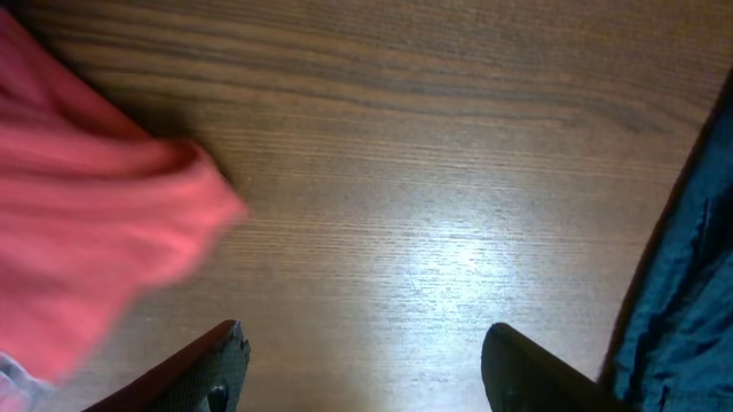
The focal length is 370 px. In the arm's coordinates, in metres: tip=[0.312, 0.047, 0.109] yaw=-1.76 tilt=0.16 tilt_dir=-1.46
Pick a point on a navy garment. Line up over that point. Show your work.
Navy garment: pixel (672, 359)
Where the gripper would land: (330, 189)
Offset right in the image ≈ 0.249 m
Offset up in the image ≈ -0.141 m
Image right, in the arm's axes = (cos(yaw), sin(yaw)) = (cos(-1.76), sin(-1.76)) = (-0.188, -0.982)
Image up, in the arm's axes = (-sin(yaw), cos(yaw)) = (0.982, -0.188)
Move = offset right × image right + offset up × image up = 0.249 × (-0.188, -0.982) + (-0.141) × (0.982, -0.188) = (-0.185, -0.218) m
Goal = tip + move = (0.312, 0.047) + (-0.185, -0.218) = (0.127, -0.171) m
Distance to move = √((-0.185)² + (-0.218)²) = 0.286 m
Lined up before moving (within 0.02 m)? 0.286 ≥ 0.02, so no
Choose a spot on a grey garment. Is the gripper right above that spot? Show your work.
Grey garment: pixel (24, 389)
Where the gripper would land: (330, 189)
Offset right in the image ≈ -0.185 m
Offset up in the image ≈ -0.116 m
Image right, in the arm's axes = (cos(yaw), sin(yaw)) = (cos(-1.76), sin(-1.76)) = (-0.188, -0.982)
Image up, in the arm's axes = (-sin(yaw), cos(yaw)) = (0.982, -0.188)
Move = offset right × image right + offset up × image up = -0.185 × (-0.188, -0.982) + (-0.116) × (0.982, -0.188) = (-0.079, 0.203) m
Goal = tip + move = (0.312, 0.047) + (-0.079, 0.203) = (0.233, 0.250) m
Distance to move = √((-0.079)² + 0.203²) = 0.218 m
Lined up (within 0.02 m)? 0.218 ≥ 0.02, so no
